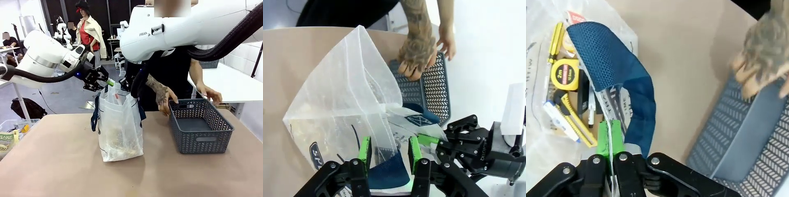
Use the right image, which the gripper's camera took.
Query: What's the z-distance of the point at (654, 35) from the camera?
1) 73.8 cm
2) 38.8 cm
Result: 2
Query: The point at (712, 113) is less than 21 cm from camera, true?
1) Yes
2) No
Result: 2
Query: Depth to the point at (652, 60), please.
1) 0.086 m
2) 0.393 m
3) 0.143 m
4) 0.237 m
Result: 2
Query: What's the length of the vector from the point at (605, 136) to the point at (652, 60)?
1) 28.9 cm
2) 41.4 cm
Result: 1
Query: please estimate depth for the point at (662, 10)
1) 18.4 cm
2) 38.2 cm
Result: 2
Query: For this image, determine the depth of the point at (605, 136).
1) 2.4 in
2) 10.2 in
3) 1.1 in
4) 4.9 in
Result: 4
